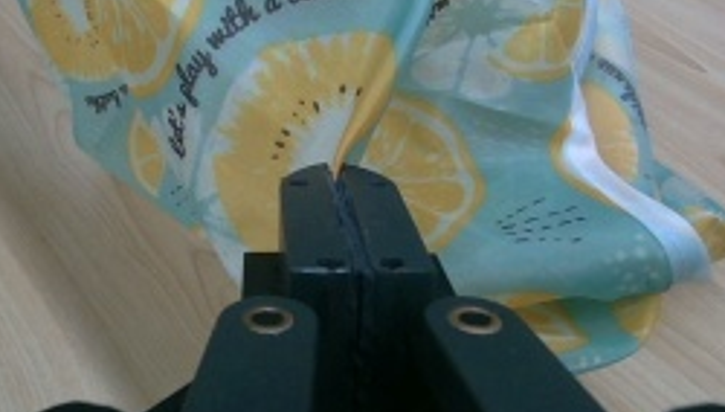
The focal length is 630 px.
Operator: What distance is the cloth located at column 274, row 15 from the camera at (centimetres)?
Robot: approximately 13.5 centimetres
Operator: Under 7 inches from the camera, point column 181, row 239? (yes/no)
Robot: no
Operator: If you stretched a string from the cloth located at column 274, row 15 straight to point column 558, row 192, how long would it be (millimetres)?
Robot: approximately 85 millimetres
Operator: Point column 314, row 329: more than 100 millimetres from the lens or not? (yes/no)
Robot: no
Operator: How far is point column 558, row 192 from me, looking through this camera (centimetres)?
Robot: approximately 16.8 centimetres
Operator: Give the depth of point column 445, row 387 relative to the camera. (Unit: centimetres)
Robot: approximately 6.8 centimetres
